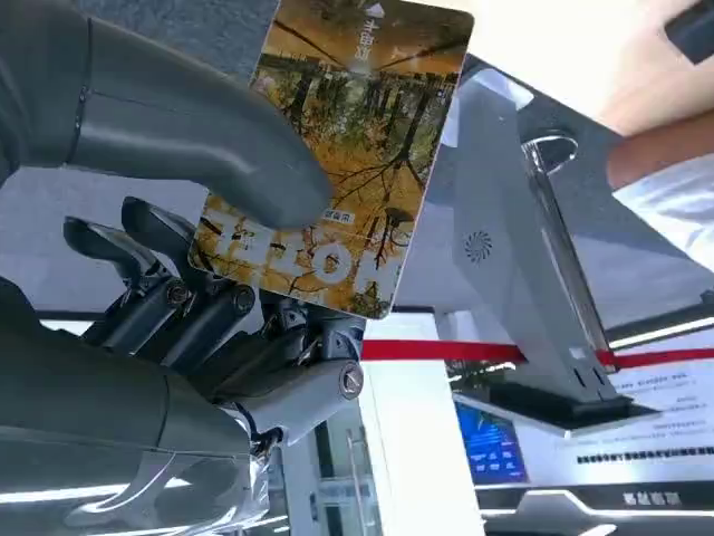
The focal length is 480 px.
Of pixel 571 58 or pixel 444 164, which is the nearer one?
pixel 571 58

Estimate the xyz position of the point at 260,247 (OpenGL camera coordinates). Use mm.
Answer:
(-25, 5, -121)

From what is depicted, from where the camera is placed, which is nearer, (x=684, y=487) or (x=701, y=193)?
(x=701, y=193)

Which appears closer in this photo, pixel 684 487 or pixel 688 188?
pixel 688 188

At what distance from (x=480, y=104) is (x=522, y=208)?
344 mm

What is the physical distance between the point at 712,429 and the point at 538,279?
5356mm

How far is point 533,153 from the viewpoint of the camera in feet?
5.931

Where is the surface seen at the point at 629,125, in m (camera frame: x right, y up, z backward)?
(0.253, 0.133, -0.469)

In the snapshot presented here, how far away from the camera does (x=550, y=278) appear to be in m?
1.342

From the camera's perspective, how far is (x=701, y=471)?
17.445 feet

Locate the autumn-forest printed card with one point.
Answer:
(343,168)

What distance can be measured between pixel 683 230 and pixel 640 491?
641.7 centimetres

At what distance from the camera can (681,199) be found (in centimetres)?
46.1

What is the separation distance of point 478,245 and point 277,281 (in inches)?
52.48

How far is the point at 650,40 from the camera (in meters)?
0.360

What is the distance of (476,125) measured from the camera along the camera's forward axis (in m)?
1.455

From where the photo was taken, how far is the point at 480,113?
1.469 m

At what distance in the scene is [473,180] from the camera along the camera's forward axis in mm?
1428
